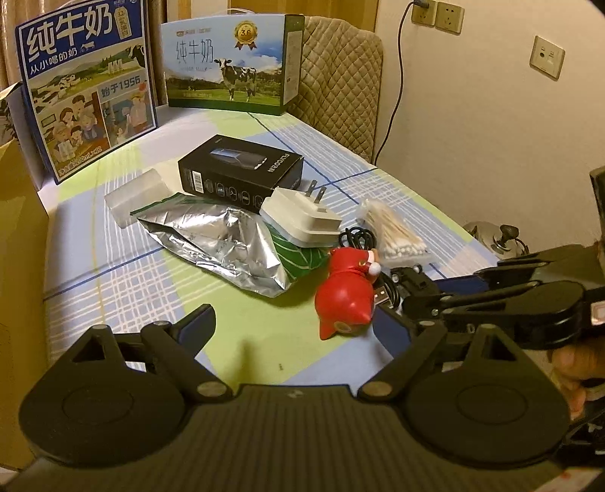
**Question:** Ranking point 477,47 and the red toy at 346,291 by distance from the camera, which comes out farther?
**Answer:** point 477,47

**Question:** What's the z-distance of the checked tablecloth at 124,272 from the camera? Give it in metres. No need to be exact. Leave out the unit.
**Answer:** 0.24

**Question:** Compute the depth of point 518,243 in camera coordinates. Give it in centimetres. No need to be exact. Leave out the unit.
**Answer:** 54

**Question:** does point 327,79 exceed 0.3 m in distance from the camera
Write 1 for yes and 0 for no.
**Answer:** 1

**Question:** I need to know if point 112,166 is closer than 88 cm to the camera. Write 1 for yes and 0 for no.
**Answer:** 1

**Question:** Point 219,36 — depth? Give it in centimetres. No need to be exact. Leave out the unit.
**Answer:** 41

